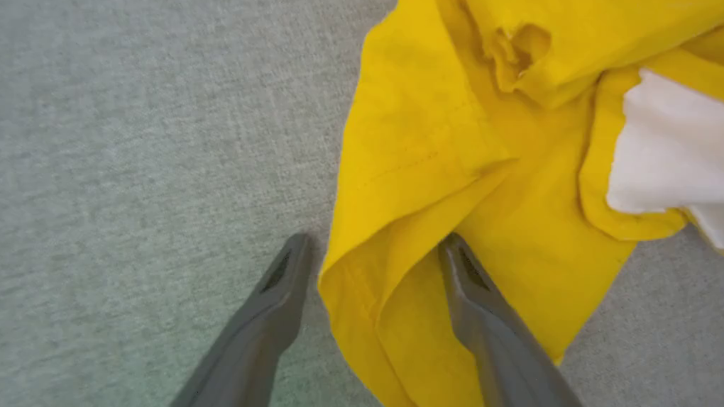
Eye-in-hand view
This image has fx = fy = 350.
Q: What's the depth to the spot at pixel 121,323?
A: about 0.093 metres
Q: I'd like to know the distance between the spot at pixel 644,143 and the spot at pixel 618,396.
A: about 0.078 metres
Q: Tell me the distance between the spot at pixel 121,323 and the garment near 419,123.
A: about 0.091 metres
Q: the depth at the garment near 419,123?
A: about 0.089 metres
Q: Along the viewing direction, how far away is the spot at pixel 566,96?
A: about 0.092 metres
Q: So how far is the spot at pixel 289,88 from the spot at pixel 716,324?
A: about 0.162 metres
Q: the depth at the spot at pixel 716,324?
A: about 0.108 metres
